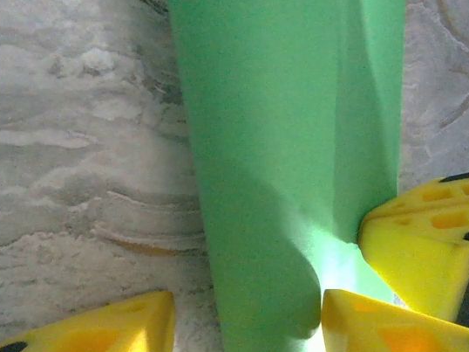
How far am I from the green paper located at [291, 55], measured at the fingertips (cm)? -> around 6.6 centimetres
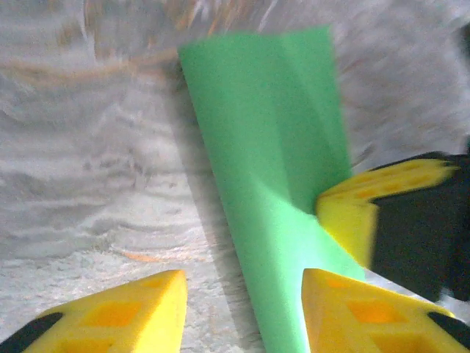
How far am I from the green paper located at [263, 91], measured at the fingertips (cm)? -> around 8.8 centimetres
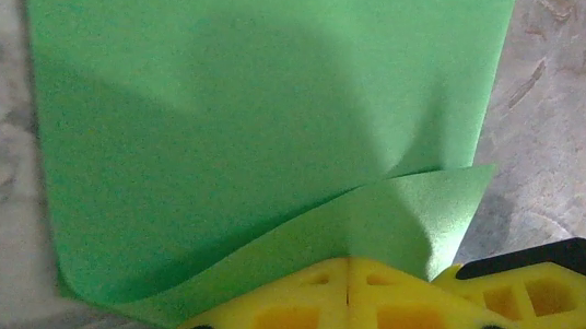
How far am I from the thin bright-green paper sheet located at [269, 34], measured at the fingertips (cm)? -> around 5.8 centimetres
